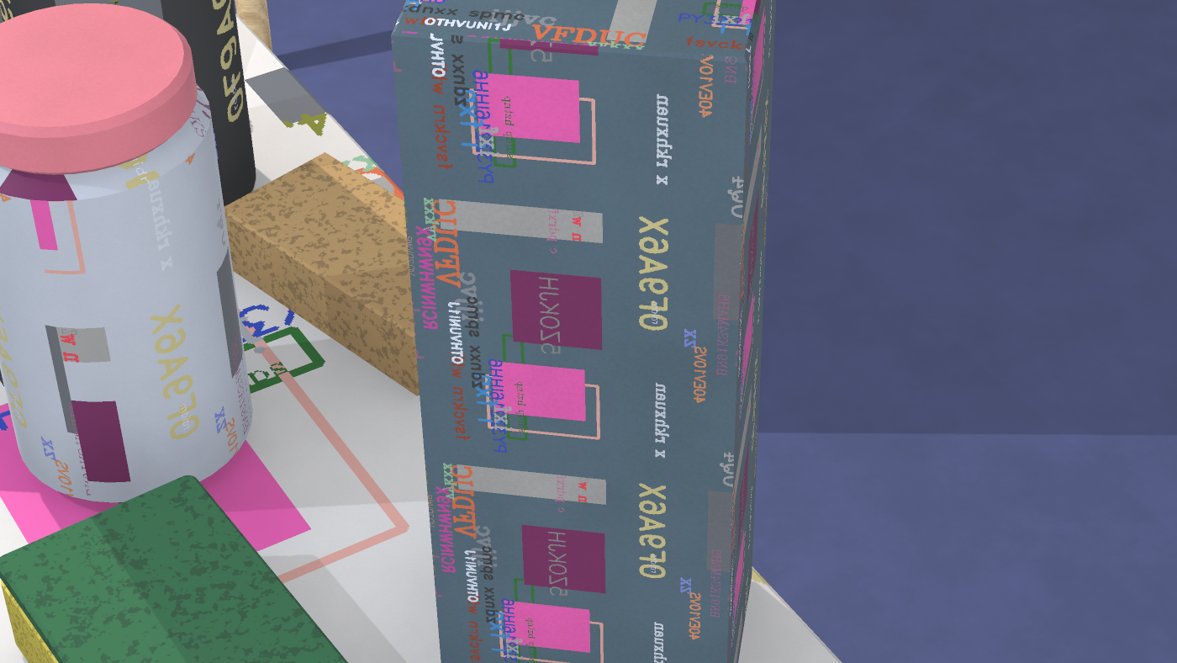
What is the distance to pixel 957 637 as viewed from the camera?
157.4cm

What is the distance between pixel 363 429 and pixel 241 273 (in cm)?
8.8

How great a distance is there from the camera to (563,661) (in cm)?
59.1

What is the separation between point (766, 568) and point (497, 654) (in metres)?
1.047

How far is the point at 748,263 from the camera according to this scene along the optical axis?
1.725 ft

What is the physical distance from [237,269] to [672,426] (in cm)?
26.8

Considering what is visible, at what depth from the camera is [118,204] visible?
1.999 feet

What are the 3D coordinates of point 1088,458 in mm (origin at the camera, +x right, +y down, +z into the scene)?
(368, 94, 1710)

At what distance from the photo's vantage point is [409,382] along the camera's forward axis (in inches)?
28.14

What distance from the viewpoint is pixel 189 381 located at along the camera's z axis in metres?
0.657

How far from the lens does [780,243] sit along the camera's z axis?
1.918m

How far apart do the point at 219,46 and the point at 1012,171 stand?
52.67 inches

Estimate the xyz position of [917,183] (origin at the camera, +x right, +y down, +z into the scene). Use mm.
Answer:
(281, -126, 1981)

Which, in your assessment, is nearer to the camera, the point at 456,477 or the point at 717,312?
the point at 717,312

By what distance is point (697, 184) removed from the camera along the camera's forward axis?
0.490 metres

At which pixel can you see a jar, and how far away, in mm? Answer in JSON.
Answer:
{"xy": [113, 257], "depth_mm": 619}

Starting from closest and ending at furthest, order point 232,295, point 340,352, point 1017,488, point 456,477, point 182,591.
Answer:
1. point 456,477
2. point 182,591
3. point 232,295
4. point 340,352
5. point 1017,488
